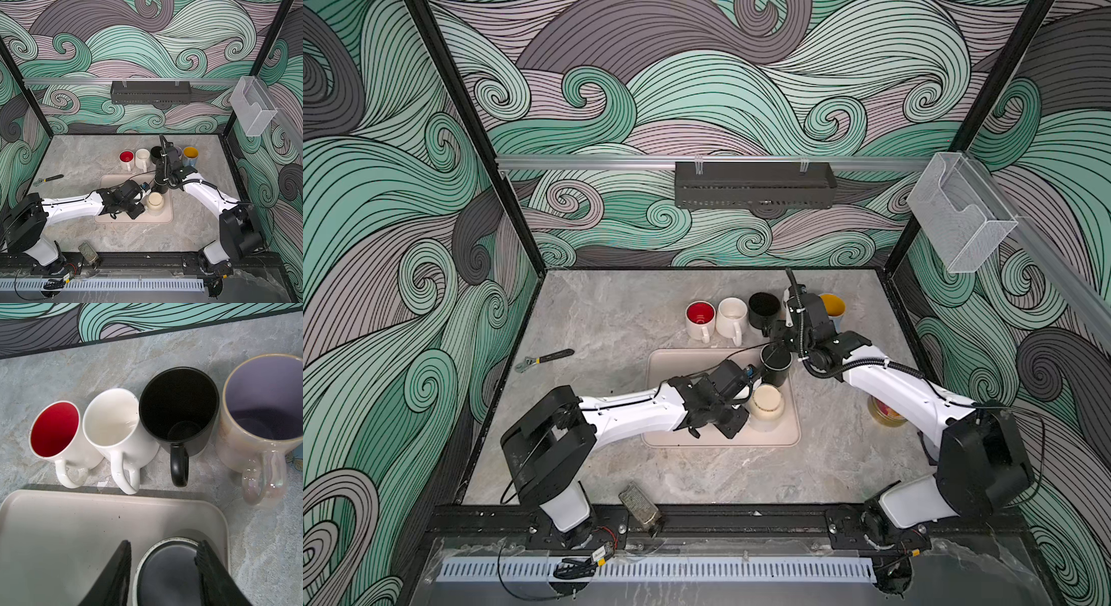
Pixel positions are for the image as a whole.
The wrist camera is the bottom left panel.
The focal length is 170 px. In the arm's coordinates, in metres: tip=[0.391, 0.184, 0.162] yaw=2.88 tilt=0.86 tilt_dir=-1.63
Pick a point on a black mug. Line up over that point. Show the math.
Black mug: at (167, 573)
Where the gripper would land: (175, 540)
Offset right in the picture ≈ -0.007 m
Offset up in the picture ≈ -0.024 m
Picture right, in the arm's axes = (cos(yaw), sin(yaw)) = (cos(2.88), sin(2.88)) = (-0.966, 0.259)
Picture up, in the arm's axes = (-sin(yaw), cos(yaw)) = (-0.259, -0.966)
Move = offset right × picture right + offset up × picture up = -0.007 × (-0.966, 0.259) + (-0.024) × (-0.259, -0.966) = (0.013, 0.021) m
Target = tip + move = (0.391, 0.184) + (0.013, 0.021) = (0.404, 0.205) m
Distance to move = √(0.013² + 0.021²) = 0.025 m
Lined up before the move (within 0.02 m)? 0.025 ≥ 0.02, so no
